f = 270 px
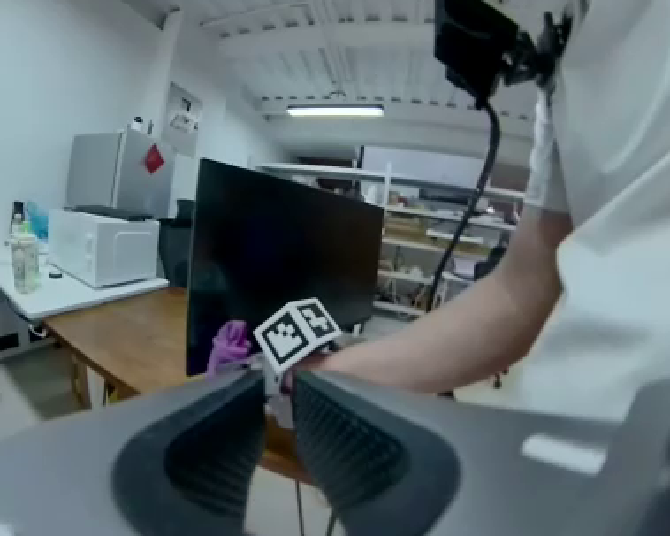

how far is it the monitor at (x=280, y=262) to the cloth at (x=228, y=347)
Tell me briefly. roughly 18.3 centimeters
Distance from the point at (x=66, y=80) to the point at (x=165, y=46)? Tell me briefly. Just about 91.1 centimeters.
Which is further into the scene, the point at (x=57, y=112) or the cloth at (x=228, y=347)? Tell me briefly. The farther one is the point at (x=57, y=112).
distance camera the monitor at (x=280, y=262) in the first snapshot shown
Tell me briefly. I'd estimate 49.8 centimeters.
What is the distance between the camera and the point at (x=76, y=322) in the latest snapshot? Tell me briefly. The point at (x=76, y=322) in the latest snapshot sits about 51.5 centimeters away.
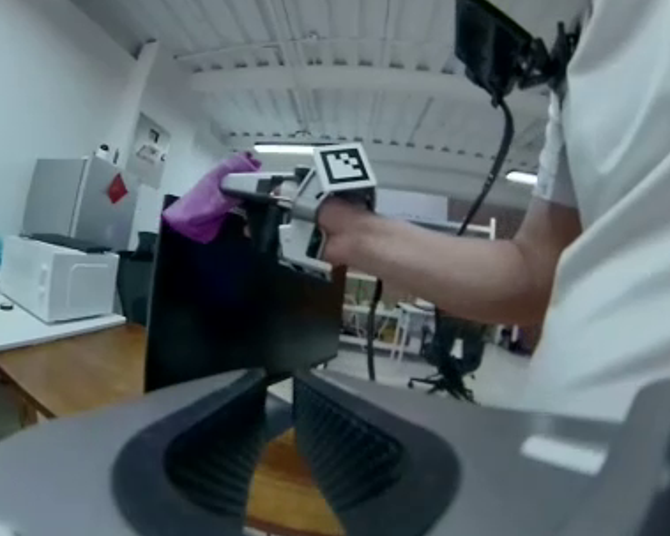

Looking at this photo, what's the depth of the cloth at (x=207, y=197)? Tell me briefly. Approximately 29.3 centimeters.
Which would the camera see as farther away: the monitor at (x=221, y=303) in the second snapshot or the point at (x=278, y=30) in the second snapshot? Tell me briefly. The point at (x=278, y=30) in the second snapshot.
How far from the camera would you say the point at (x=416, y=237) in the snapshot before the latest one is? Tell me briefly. Looks like 324.3 centimeters.
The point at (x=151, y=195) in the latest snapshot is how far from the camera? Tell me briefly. I'd estimate 185.6 centimeters.
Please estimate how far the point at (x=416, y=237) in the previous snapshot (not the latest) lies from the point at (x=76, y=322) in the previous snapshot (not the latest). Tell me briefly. Roughly 323.6 centimeters in a straight line.
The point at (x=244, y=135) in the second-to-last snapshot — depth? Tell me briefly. It's about 308.9 centimeters away.
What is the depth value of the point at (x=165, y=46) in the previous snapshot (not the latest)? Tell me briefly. 143.7 centimeters or so.
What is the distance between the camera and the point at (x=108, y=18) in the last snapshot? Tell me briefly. About 104.0 centimeters from the camera.
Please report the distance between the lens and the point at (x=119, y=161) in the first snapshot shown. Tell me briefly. Somewhere near 103.9 centimeters.
